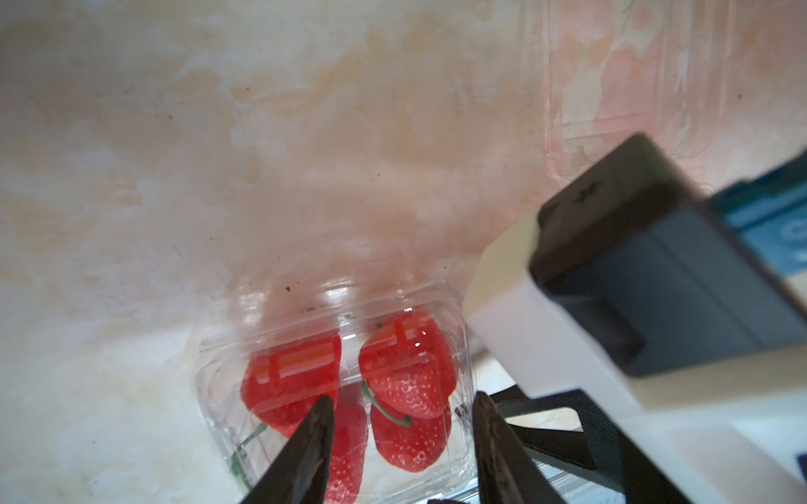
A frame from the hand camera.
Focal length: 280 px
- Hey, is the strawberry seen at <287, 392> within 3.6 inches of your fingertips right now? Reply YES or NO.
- YES
